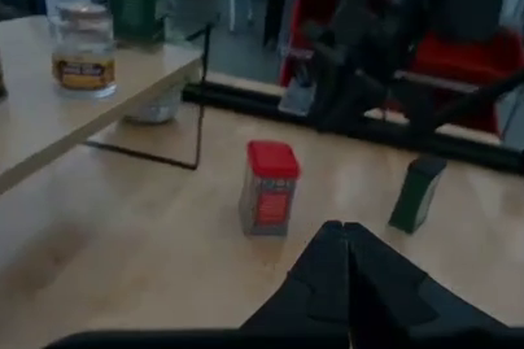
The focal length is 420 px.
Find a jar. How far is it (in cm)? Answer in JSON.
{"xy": [82, 24], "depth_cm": 28.3}
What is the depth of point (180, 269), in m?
0.37
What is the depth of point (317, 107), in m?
0.49
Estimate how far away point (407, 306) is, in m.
0.06
